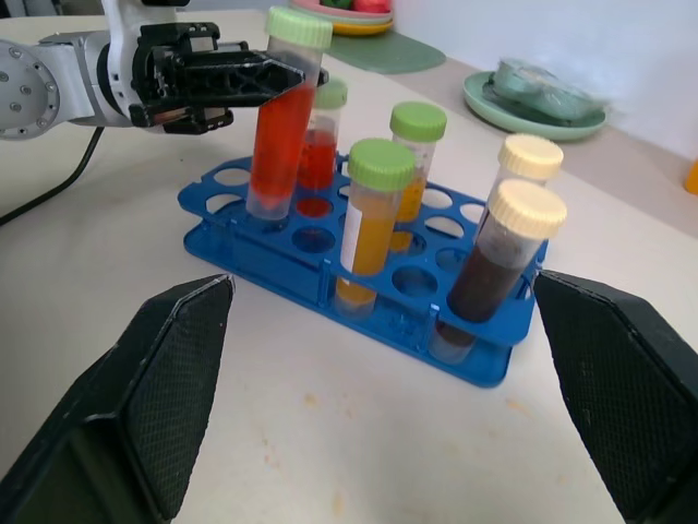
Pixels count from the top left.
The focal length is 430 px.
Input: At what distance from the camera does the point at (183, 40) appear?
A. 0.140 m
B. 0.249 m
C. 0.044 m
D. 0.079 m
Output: B
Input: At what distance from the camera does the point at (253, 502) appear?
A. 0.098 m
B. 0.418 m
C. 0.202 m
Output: C
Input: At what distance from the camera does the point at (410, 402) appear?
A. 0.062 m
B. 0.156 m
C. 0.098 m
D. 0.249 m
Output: D
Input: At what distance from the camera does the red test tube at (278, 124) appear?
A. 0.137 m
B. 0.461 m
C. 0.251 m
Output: C
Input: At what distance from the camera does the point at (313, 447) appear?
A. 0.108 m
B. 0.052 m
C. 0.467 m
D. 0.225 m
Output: D
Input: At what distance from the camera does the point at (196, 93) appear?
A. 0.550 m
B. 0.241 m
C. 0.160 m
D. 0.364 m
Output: B
